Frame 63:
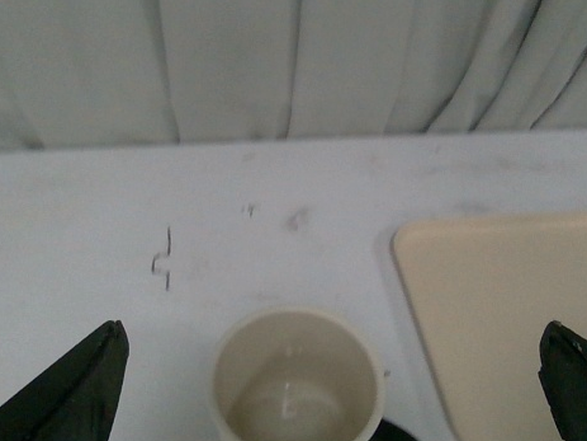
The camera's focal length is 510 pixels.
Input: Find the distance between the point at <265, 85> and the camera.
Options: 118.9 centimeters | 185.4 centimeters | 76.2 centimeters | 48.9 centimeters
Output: 48.9 centimeters
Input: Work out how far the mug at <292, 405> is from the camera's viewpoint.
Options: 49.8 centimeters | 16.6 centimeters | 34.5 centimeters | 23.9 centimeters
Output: 34.5 centimeters
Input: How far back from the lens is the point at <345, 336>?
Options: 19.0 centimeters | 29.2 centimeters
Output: 29.2 centimeters
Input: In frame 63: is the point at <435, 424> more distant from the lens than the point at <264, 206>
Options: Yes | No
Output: No
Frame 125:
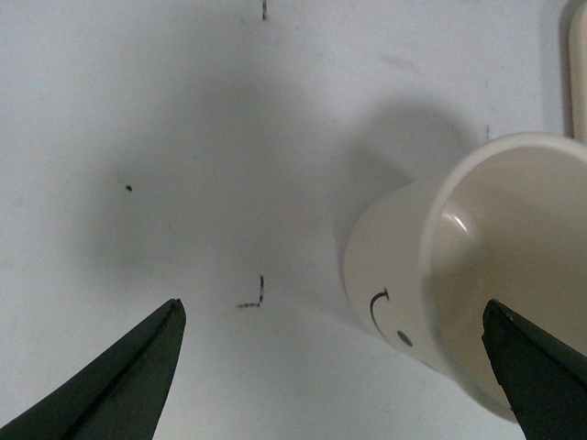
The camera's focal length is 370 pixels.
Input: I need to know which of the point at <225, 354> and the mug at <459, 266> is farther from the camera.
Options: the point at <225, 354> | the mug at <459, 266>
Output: the mug at <459, 266>
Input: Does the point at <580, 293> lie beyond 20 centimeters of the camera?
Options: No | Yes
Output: No
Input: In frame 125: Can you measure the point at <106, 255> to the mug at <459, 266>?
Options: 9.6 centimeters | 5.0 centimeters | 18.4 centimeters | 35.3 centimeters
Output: 18.4 centimeters
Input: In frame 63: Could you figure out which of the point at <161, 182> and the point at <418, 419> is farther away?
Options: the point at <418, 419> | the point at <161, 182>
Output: the point at <161, 182>
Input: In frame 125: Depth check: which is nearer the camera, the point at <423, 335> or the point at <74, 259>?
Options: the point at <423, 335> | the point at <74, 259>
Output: the point at <423, 335>
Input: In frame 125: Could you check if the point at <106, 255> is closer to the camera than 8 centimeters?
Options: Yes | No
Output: No
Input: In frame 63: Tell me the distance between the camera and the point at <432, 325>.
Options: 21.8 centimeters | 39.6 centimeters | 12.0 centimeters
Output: 39.6 centimeters
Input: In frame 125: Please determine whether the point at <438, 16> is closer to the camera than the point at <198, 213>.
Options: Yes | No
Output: No
